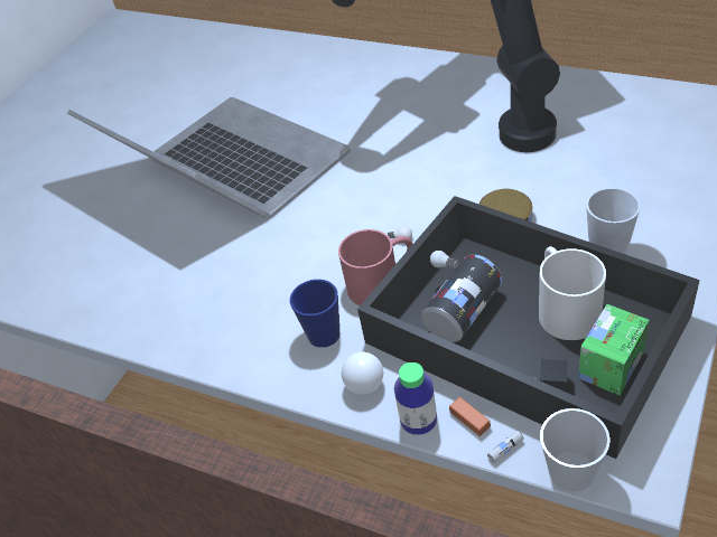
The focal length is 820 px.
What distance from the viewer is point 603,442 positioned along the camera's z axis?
3.077 feet

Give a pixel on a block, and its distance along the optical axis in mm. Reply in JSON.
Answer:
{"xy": [469, 416], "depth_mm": 1040}

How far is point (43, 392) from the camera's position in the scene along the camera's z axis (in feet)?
1.638

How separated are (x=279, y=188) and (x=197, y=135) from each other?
0.247 meters

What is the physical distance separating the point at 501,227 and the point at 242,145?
0.551 metres

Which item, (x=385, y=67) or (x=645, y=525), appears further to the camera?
(x=385, y=67)

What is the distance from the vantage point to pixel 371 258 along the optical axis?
1.251m

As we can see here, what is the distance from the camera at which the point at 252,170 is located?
146.4 centimetres

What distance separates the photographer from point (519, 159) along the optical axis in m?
1.403

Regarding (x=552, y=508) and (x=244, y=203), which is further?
(x=552, y=508)

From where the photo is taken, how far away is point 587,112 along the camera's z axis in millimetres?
1467

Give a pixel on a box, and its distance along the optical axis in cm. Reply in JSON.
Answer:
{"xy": [613, 349], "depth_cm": 101.2}

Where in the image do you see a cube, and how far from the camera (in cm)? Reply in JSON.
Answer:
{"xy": [555, 373], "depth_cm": 104.3}

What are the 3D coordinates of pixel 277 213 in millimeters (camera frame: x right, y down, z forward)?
(-137, -94, 1391)

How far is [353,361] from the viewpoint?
108.0cm

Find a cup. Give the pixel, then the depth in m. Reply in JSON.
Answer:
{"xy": [574, 446], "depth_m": 0.993}

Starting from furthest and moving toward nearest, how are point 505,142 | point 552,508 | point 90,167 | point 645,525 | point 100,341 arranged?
point 552,508, point 90,167, point 505,142, point 100,341, point 645,525

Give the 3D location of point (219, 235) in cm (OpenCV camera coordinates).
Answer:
(-23.2, -5.5, 137.6)

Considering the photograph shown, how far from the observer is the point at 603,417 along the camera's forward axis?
3.098 feet

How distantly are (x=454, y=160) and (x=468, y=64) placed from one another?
0.303m

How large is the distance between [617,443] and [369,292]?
1.354 ft
